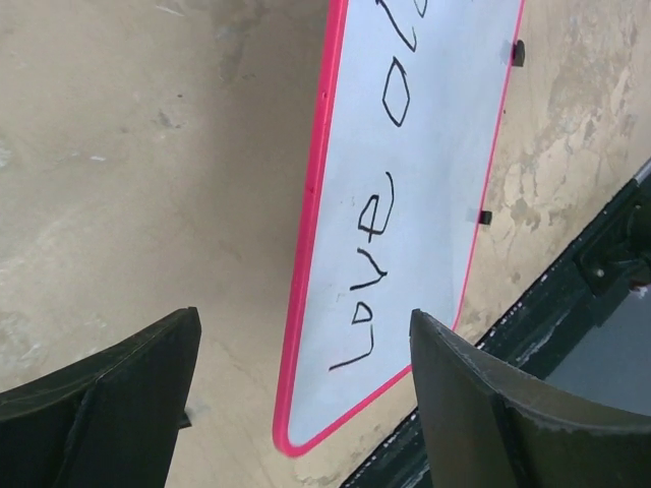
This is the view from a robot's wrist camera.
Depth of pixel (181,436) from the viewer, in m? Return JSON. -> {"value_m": 0.366}
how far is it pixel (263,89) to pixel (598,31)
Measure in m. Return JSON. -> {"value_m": 0.377}
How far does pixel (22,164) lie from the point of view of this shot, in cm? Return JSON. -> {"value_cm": 28.7}
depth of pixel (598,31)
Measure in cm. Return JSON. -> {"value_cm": 46.3}
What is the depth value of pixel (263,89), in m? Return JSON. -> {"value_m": 0.339}
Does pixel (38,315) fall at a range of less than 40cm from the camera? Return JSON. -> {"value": true}
